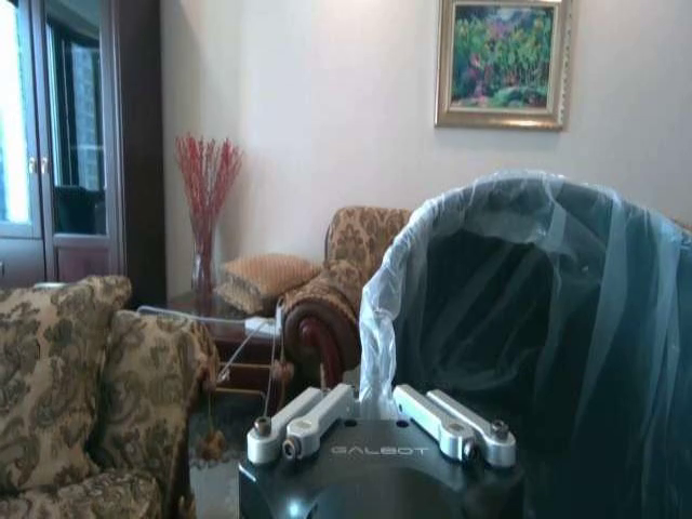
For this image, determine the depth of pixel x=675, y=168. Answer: 2.276 m
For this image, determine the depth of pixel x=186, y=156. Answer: 2.178 m
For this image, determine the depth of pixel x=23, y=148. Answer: 2.050 m
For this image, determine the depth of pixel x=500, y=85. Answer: 2.299 m
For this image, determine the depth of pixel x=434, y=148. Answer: 2.352 m
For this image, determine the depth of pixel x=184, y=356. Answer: 1.006 m
